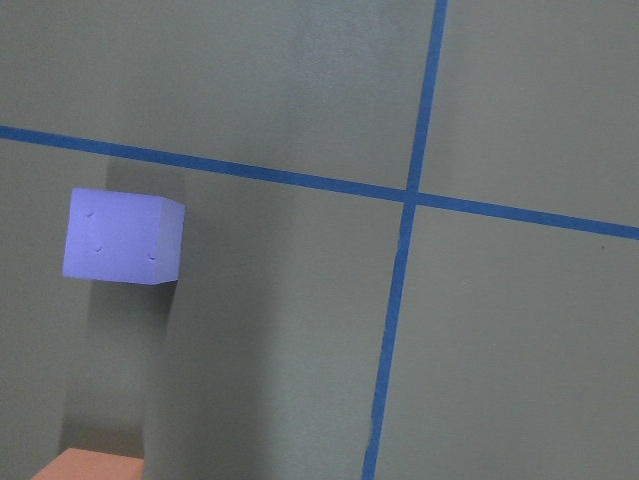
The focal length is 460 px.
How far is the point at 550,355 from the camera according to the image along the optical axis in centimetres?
37.7

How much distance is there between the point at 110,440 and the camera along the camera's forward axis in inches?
14.35

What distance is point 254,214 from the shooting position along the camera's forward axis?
37.3 centimetres

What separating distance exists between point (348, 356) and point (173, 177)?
0.20 metres

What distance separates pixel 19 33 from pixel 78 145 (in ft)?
0.34

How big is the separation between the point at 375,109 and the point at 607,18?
212mm

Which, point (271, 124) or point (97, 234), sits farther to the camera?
point (271, 124)

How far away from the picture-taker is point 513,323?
0.38 meters

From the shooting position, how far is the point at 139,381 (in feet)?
1.20

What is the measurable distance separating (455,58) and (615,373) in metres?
0.29

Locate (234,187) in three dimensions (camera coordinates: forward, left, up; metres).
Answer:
(0.373, 0.069, 0.041)

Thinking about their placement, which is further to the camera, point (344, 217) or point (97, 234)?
point (344, 217)

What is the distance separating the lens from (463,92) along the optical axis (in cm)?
38.0

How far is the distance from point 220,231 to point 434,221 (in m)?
0.17

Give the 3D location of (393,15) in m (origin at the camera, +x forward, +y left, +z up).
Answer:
(0.380, -0.061, 0.184)

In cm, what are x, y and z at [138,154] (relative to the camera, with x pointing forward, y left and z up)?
(37.1, 14.6, 6.7)

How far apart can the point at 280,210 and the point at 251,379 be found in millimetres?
138

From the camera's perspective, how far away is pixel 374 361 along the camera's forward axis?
373mm

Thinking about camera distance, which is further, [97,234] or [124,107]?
[124,107]

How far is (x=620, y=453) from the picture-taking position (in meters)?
0.38

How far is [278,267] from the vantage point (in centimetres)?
37.2
